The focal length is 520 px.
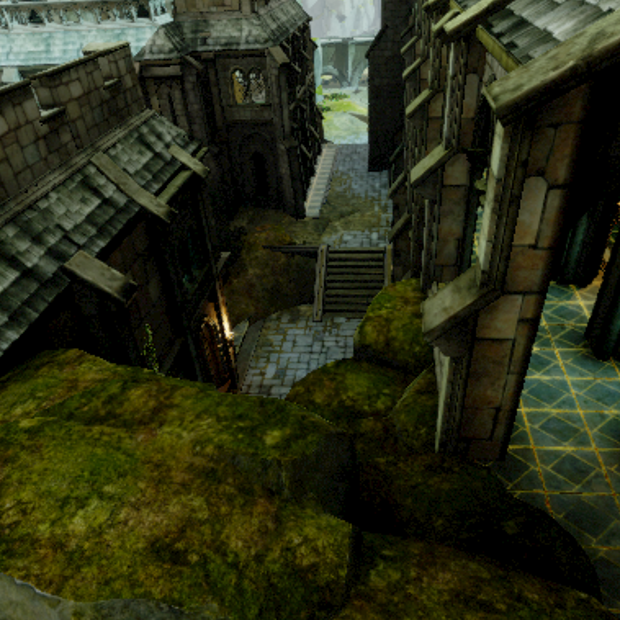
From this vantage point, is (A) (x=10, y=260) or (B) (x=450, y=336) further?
(A) (x=10, y=260)

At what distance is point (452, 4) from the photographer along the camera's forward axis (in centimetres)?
1505

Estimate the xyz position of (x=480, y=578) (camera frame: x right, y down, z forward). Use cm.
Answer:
(172, 270, 486)

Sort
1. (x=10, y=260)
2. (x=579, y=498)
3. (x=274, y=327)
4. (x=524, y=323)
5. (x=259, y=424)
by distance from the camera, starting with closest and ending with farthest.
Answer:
(x=259, y=424), (x=524, y=323), (x=579, y=498), (x=10, y=260), (x=274, y=327)

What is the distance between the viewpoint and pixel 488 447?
822 centimetres

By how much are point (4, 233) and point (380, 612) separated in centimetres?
1089

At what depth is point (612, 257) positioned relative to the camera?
10104 millimetres

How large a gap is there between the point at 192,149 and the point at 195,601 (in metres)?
18.1

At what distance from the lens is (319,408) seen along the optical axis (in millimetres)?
10923

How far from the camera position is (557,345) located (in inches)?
431

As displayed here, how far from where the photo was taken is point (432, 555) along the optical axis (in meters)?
5.26

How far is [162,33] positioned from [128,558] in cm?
3076

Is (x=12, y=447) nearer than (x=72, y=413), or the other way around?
(x=12, y=447)

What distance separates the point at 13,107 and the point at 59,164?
1.74 metres

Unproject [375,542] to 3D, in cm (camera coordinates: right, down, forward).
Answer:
(72, 257, 542)

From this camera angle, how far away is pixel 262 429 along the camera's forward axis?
230 inches

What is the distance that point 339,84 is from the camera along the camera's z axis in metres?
70.8

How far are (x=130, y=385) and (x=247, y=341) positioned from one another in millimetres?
20477

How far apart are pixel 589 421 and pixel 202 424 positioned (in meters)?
6.97

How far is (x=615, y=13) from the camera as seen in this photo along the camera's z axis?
5.79m

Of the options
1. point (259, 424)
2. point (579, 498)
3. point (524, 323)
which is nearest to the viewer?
point (259, 424)

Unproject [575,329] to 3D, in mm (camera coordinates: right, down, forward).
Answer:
(5845, 497, 11404)

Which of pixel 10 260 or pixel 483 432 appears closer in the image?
pixel 483 432
